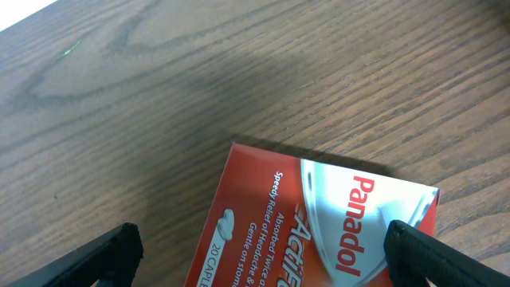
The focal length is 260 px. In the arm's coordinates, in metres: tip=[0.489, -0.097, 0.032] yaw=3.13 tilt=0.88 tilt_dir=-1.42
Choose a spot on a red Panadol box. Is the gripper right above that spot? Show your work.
Red Panadol box: at (304, 211)
Going straight down, the gripper lands at: (257, 237)
Gap right in the picture ≈ 0.019 m
Gap up in the picture ≈ 0.010 m
Picture right, in the arm's axes = (cos(yaw), sin(yaw)) = (cos(3.13), sin(3.13)) = (-1.000, 0.012)
Picture up, in the arm's axes = (-sin(yaw), cos(yaw)) = (-0.012, -1.000)
Move = gap right × picture right + gap up × picture up = 0.019 × (-1.000, 0.012) + 0.010 × (-0.012, -1.000) = (-0.019, -0.010) m
Goal = tip + move = (0.489, -0.097) + (-0.019, -0.010) = (0.470, -0.107) m
Length of the move = √((-0.019)² + (-0.010)²) = 0.021 m
Lined up (within 0.02 m)? 0.021 ≥ 0.02, so no
